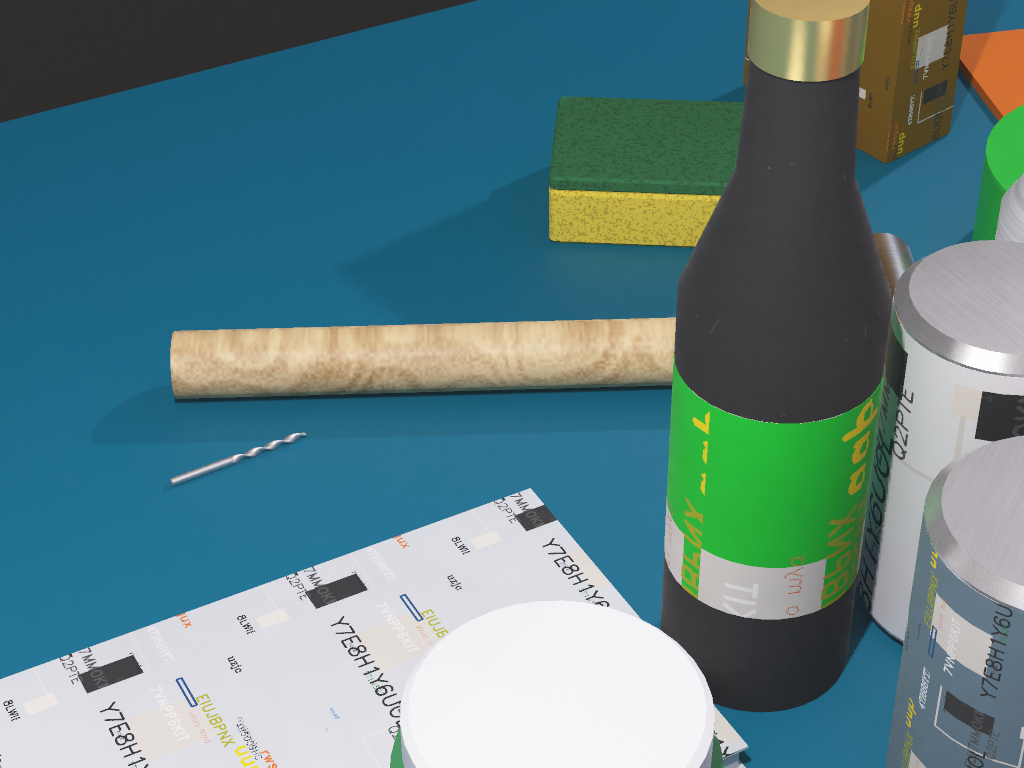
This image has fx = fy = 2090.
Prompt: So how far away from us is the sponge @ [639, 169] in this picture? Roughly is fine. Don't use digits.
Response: Eight hundred thirty-nine millimetres.

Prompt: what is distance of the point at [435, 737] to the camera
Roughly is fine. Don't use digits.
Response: Four hundred sixty-seven millimetres.

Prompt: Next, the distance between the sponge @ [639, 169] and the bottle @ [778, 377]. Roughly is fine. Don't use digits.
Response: Two hundred eighty-three millimetres.

